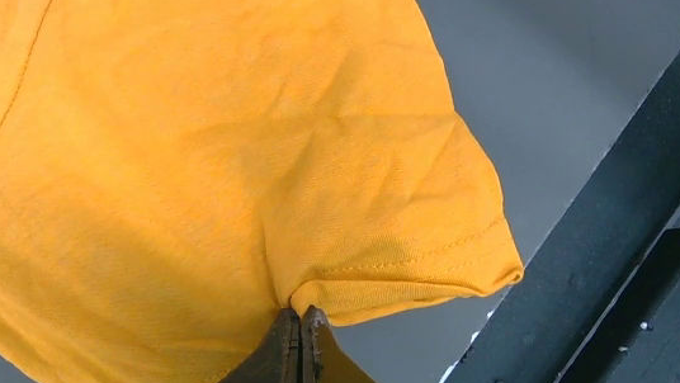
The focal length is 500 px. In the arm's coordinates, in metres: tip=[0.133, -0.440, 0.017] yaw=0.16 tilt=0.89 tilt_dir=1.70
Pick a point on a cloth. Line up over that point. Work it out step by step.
Cloth: at (149, 150)
Where the gripper would land: (301, 322)
Offset right in the picture ≈ -0.044 m
Offset up in the picture ≈ 0.051 m
Picture right, in the arm's axes = (cos(yaw), sin(yaw)) = (cos(0.16), sin(0.16)) = (0.987, 0.159)
Picture up, in the arm's axes = (-sin(yaw), cos(yaw)) = (-0.159, 0.987)
Move = offset right × picture right + offset up × picture up = -0.044 × (0.987, 0.159) + 0.051 × (-0.159, 0.987) = (-0.052, 0.043) m
New position = tip + move = (0.133, -0.440) + (-0.052, 0.043) = (0.081, -0.397) m
Length of the move = √((-0.052)² + 0.043²) = 0.067 m
Lined up before the move (within 0.02 m)? 0.067 ≥ 0.02, so no
